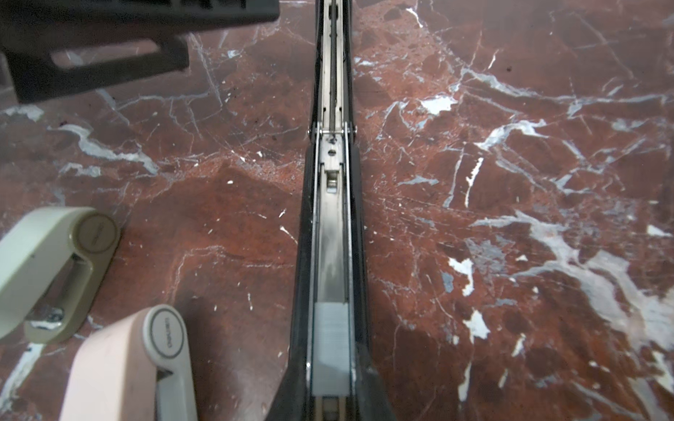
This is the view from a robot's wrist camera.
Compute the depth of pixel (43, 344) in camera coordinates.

~123 mm

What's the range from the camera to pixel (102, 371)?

~84 mm

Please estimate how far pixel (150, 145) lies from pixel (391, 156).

~171 mm

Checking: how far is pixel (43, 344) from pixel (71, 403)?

~79 mm

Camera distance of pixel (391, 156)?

~151 mm

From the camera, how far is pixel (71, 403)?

~80 mm

